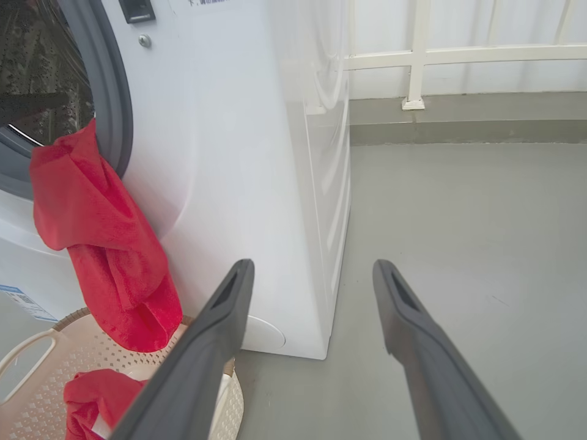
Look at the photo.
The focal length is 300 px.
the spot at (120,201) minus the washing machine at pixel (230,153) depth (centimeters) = 4.4
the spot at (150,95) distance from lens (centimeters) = 26.0
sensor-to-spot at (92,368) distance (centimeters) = 46.5
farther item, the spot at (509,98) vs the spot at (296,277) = spot at (509,98)
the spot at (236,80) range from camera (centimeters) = 21.7
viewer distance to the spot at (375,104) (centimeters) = 118.2
